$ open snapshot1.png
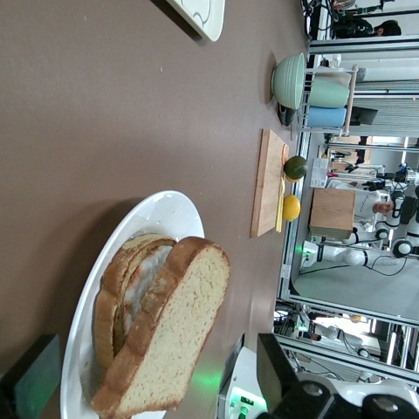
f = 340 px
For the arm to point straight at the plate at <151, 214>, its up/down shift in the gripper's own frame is 52 millimeters up.
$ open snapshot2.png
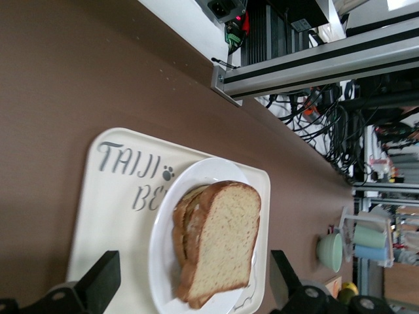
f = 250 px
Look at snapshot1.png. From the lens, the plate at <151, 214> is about 274 millimeters away.
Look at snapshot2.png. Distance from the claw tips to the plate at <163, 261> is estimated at 170 millimeters.
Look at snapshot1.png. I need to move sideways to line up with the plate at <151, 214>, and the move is 13 millimeters to the left.
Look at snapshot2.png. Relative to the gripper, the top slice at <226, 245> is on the right.
